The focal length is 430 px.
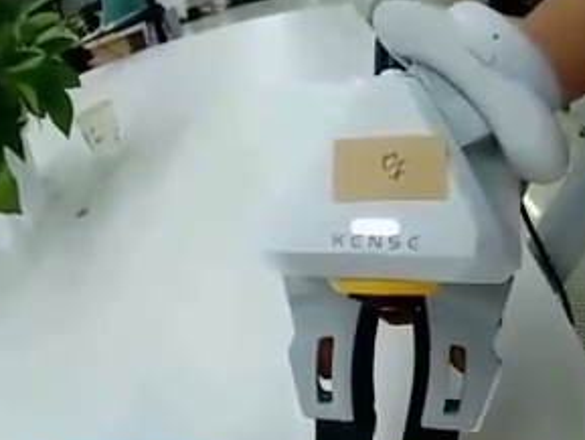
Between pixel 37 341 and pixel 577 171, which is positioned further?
pixel 37 341

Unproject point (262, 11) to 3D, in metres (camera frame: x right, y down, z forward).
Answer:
(-0.448, -2.522, 4.762)

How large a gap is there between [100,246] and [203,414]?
0.871ft

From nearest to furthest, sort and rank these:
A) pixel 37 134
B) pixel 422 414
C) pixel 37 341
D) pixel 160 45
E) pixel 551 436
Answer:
pixel 422 414, pixel 551 436, pixel 37 341, pixel 37 134, pixel 160 45

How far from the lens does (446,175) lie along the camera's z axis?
3.42 inches

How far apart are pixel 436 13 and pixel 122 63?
1533mm

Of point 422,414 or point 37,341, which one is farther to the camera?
point 37,341

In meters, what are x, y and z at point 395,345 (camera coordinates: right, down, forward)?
(0.067, 0.083, 0.269)

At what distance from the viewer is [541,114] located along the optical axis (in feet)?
0.266

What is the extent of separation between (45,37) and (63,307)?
0.324 meters

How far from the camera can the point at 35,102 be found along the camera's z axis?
1.376 feet

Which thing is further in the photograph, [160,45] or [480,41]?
[160,45]

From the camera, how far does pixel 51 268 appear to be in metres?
0.440

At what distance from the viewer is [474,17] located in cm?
8.3

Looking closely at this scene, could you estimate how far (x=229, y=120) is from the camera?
64.8cm

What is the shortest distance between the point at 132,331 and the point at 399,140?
0.308 m

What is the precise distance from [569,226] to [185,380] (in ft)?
1.022

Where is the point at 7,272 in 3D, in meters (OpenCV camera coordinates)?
(-0.373, 0.053, 0.462)

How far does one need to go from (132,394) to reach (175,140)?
0.431 metres

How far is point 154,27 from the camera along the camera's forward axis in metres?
1.566

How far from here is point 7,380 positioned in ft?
1.044

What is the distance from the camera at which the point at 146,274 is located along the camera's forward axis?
0.388 metres

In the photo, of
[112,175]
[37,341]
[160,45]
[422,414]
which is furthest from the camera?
[160,45]
